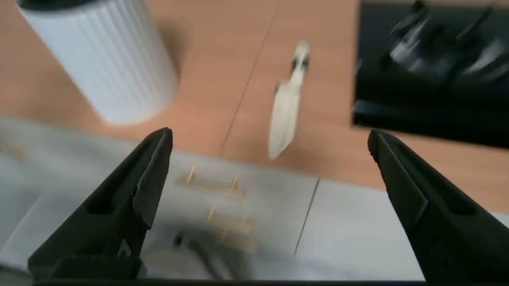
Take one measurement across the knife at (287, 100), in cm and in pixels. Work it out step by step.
True span ≈ 4.4 cm
Edge pixels: (274, 98), (299, 102)
Span in pixels = sqrt((299 - 274)^2 + (102 - 98)^2) = 25 px
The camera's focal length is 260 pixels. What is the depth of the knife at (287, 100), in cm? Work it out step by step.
Distance = focal length * true span / span in pixels = 260 * 4.4 / 25 = 45.8 cm
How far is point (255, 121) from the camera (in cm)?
44.7
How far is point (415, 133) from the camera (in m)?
0.421
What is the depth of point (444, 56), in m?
0.501
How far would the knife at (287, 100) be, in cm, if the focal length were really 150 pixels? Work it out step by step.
Distance = focal length * true span / span in pixels = 150 * 4.4 / 25 = 26.4 cm
